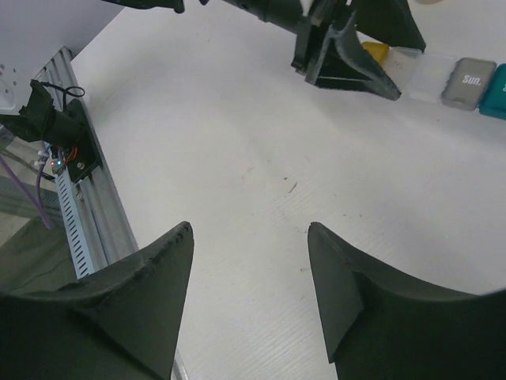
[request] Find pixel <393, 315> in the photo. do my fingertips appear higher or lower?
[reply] In the photo, the fingertips appear higher than pixel <393, 315>.
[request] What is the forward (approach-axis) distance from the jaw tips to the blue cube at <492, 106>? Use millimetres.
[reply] I'd say 123 mm.
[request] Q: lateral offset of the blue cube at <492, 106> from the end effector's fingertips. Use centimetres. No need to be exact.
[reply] About 19 cm right, I think.
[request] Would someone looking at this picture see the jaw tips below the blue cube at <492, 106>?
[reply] Yes.
